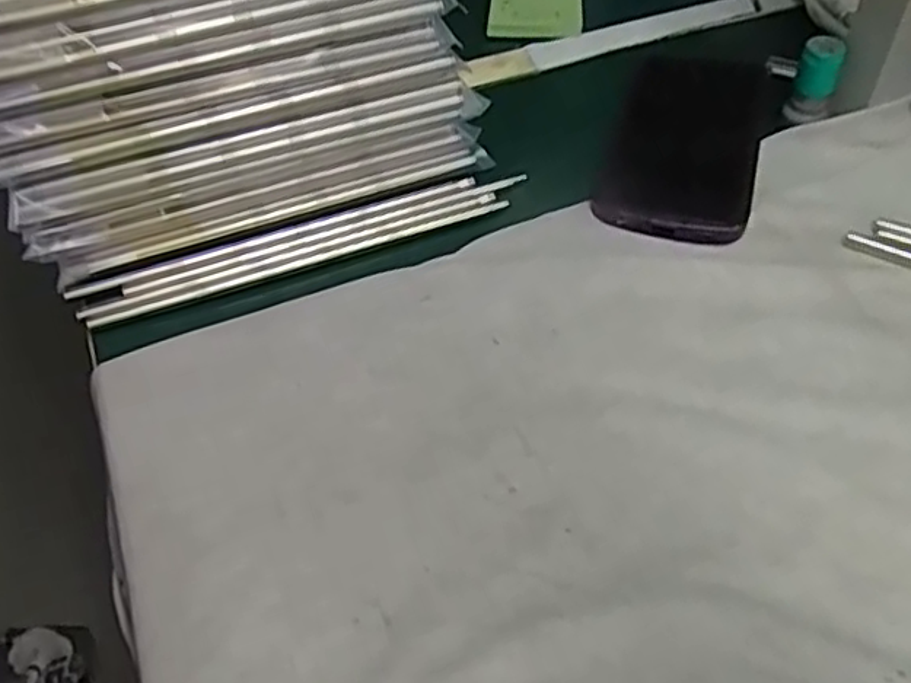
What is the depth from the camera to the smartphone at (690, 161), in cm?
49.1
